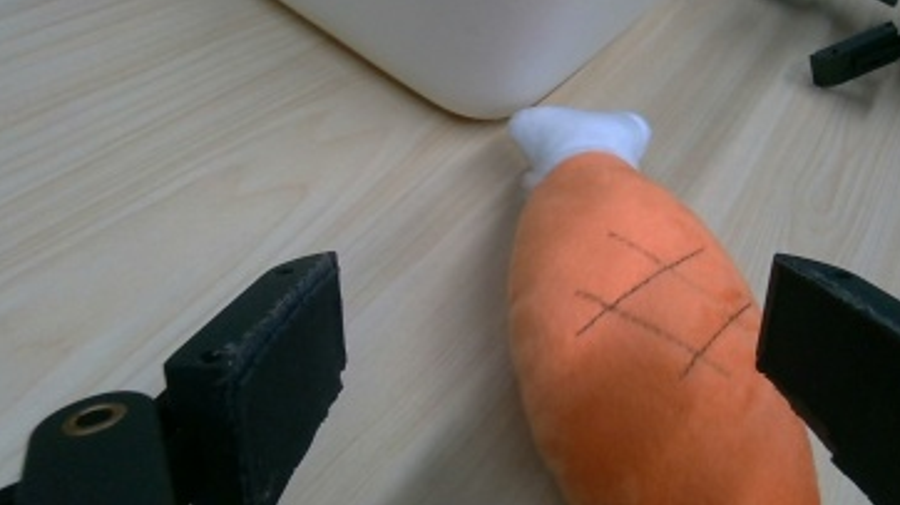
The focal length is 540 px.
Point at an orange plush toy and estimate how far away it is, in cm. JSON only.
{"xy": [670, 439], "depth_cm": 11.6}
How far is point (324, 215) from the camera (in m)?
0.18
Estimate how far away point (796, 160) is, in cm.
26.4
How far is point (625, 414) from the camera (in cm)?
12.0
